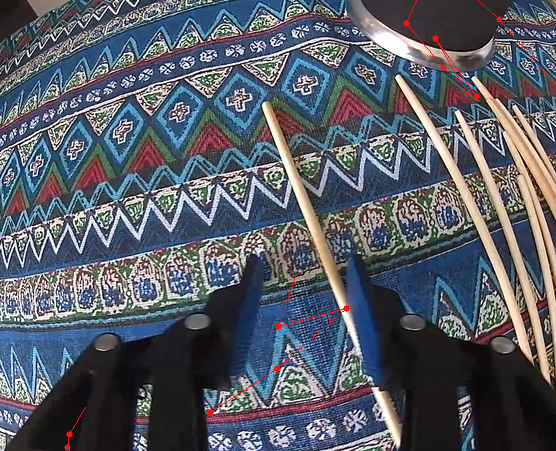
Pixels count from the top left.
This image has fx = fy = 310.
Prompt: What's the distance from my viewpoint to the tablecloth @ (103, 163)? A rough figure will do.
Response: 16 cm.

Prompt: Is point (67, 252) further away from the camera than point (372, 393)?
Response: Yes.

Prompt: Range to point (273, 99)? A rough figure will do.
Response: 16 cm.

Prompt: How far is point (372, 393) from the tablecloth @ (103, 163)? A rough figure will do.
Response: 18 cm.

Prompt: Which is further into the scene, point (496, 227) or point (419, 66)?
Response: Point (419, 66).

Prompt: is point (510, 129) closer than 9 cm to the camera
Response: No.

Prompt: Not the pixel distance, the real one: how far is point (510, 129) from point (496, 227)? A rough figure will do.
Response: 6 cm.

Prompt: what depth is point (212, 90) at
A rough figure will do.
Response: 16 cm.

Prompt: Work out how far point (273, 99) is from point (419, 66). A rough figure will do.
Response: 10 cm.

